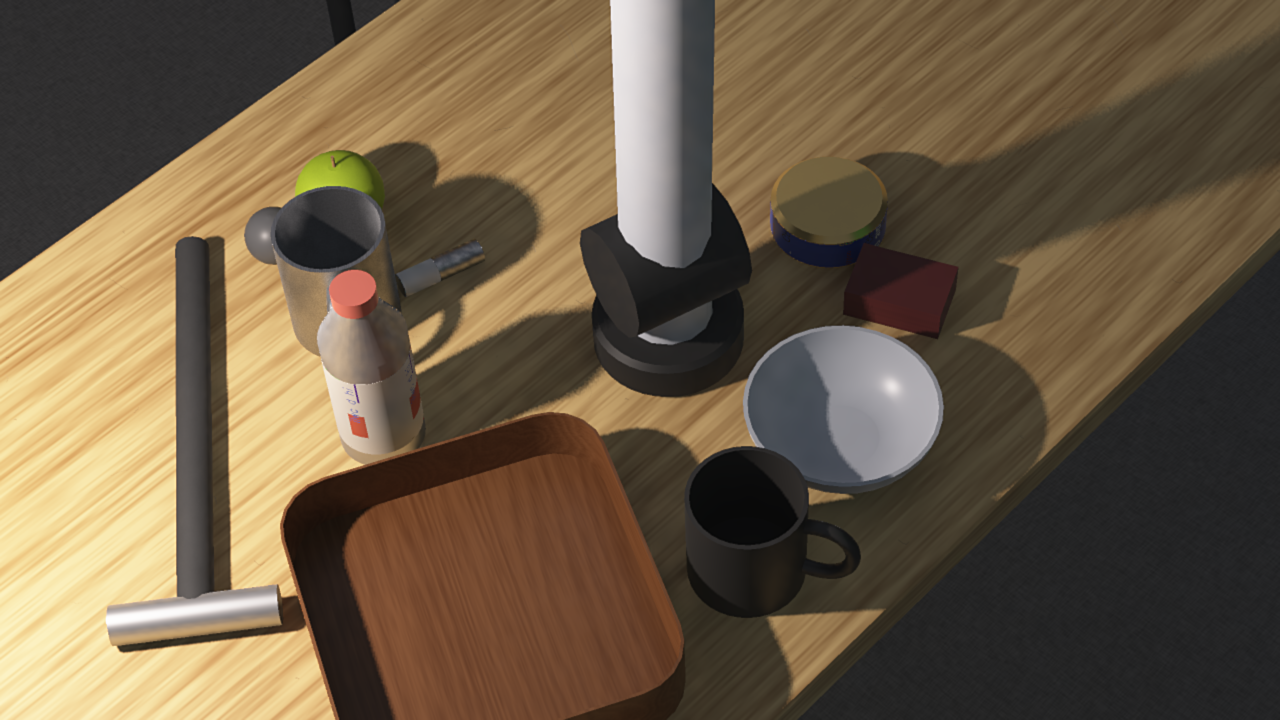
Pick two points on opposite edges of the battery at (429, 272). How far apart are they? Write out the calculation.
Physical size ≈ 6.7 cm
Opposite edges: (398, 286), (481, 249)
Size in the image = √((481 - 398)² + (286 - 249)²) = 91 px
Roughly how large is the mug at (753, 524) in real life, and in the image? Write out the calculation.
Physical size ≈ 10.7 cm
Opposite edges: (718, 452), (791, 599)
Size in the image = √((791 - 718)² + (599 - 452)²) = 164 px
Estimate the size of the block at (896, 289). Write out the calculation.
Physical size ≈ 7.3 cm
Opposite edges: (850, 277), (950, 303)
Size in the image = √((950 - 850)² + (303 - 277)²) = 103 px
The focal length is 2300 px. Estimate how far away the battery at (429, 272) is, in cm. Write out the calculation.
Distance = focal length · physical size / size in the image = 2300 · 6.7 / 91 = 169.3 cm
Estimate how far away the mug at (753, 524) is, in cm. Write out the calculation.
Distance = focal length · physical size / size in the image = 2300 · 10.7 / 164 = 150.1 cm
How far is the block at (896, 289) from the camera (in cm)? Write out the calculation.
Distance = focal length · physical size / size in the image = 2300 · 7.3 / 103 = 163.0 cm
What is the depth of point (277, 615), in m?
1.489
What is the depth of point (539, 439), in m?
1.564
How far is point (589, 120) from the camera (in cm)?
177.3
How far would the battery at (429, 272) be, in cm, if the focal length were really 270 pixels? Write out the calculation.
Distance = focal length · physical size / size in the image = 270 · 6.7 / 91 = 19.9 cm
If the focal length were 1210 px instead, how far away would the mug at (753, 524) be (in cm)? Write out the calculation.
Distance = focal length · physical size / size in the image = 1210 · 10.7 / 164 = 78.9 cm
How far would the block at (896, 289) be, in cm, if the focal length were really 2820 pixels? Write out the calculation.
Distance = focal length · physical size / size in the image = 2820 · 7.3 / 103 = 199.9 cm
